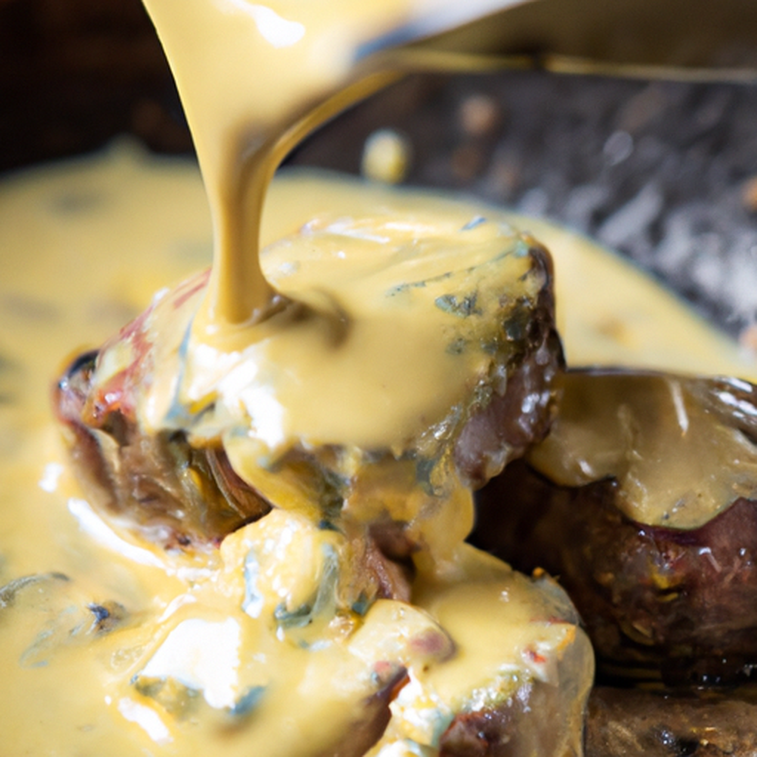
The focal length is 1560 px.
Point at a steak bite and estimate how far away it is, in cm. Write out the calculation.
Position in the image: (258, 470)
Edges: (76, 462), (559, 346)
Span in the image = √((559 − 76)² + (462 − 346)²) = 497 px
Physical span ≈ 5.0 cm
Distance from the camera = focal length × physical span ÷ span in the image = 1560 × 5.0 ÷ 497 = 15.7 cm
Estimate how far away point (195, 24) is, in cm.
14.3
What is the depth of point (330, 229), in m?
0.17
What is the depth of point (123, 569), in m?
0.17
